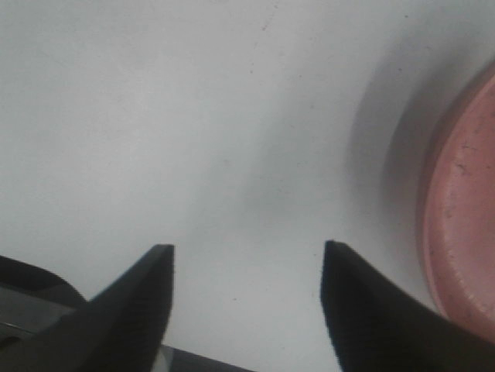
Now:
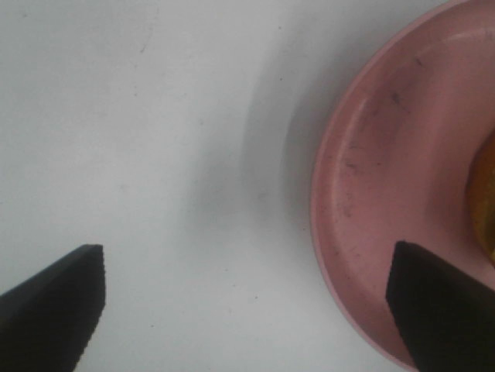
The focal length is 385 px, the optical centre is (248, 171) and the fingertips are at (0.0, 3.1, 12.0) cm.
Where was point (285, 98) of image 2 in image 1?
[402, 89]
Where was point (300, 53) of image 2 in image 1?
[423, 44]
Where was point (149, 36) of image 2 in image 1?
[273, 13]
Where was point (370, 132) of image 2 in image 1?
[485, 134]
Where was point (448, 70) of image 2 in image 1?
out of view
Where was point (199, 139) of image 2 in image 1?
[308, 123]
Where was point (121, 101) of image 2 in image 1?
[236, 77]
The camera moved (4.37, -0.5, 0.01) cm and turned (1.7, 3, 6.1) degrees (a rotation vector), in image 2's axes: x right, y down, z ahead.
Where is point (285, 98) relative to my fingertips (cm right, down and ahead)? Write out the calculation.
Match in image 1: (402, 89)
Lens distortion: small
With the camera's turn undone = (402, 89) rotated by (-1.7, -3, -6.1) degrees = (370, 88)
Parallax in x = 370 - 285 = 85 px
Pixels from centre = 370 - 248 = 122 px
Depth = (focal length × move right - pixels from centre × move ahead) / parallax = (385 × 4.37 - 122 × 0.01) / 85 = (1682.45 - 1.22) / 85 = 1681.23 / 85 = 19.8 cm
Right of the camera = (x - centre x) × depth / focal length = (285 - 248) × 19.8 / 385 = 1.9 cm
Down from the camera = (y - centre y) × depth / focal length = (98 - 171) × 19.8 / 385 = -3.8 cm
From the fingertips = (right, down, depth) - fingertips = (1.9, -3.8, 19.8) - (0.0, 3.1, 12.0) = (1.9, -6.9, 7.8) cm
Would closing now pinch that exact spot? no
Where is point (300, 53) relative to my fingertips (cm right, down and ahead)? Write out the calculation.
Match in image 1: (423, 44)
Lens distortion: small
With the camera's turn undone = (423, 44) rotated by (-1.7, -3, -6.1) degrees = (384, 43)
Parallax in x = 384 - 300 = 84 px
Pixels from centre = 384 - 248 = 136 px
Depth = (focal length × move right - pixels from centre × move ahead) / parallax = (385 × 4.37 - 136 × 0.01) / 84 = (1682.45 - 1.36) / 84 = 1681.09 / 84 = 20.0 cm
Right of the camera = (x - centre x) × depth / focal length = (300 - 248) × 20.0 / 385 = 2.7 cm
Down from the camera = (y - centre y) × depth / focal length = (53 - 171) × 20.0 / 385 = -6.1 cm
From the fingertips = (right, down, depth) - fingertips = (2.7, -6.1, 20.0) - (0.0, 3.1, 12.0) = (2.7, -9.2, 8.0) cm
Would closing now pinch that exact spot? no
